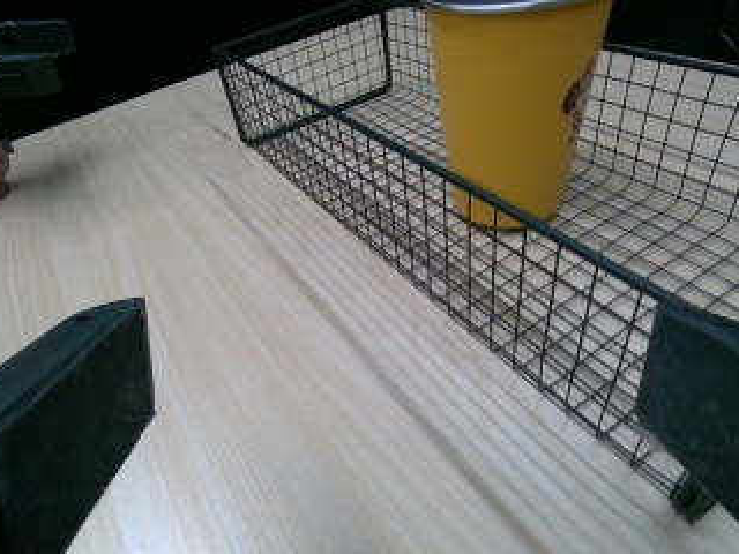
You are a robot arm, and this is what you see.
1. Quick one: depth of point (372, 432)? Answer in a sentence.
From where the picture was taken, point (372, 432) is about 193 millimeters away.
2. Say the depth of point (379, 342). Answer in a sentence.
Point (379, 342) sits 227 millimeters from the camera.
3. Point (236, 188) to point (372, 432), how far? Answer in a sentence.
A string stretched from point (236, 188) to point (372, 432) would measure 223 millimeters.
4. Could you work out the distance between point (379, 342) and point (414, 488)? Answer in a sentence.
The real-world distance between point (379, 342) and point (414, 488) is approximately 69 millimeters.
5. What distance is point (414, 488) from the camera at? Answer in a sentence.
Point (414, 488) lies at roughly 175 millimeters from the camera.
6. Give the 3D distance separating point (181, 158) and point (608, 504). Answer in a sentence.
Going straight from point (181, 158) to point (608, 504) covers 373 millimeters.
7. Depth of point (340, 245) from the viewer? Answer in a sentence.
From the look of it, point (340, 245) is 285 millimeters from the camera.
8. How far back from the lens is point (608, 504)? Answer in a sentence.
Seen from the camera, point (608, 504) lies at a depth of 164 millimeters.
